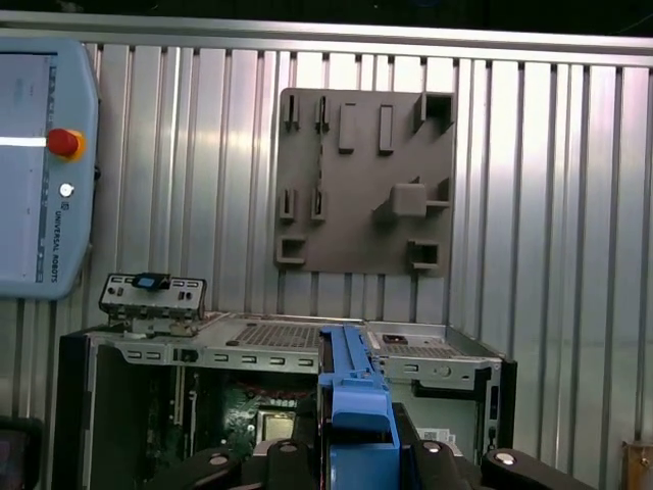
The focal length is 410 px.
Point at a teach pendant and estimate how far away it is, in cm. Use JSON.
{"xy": [41, 163], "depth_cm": 44.9}
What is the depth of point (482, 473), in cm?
10.4
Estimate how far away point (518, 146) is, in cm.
48.8
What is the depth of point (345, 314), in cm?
48.4
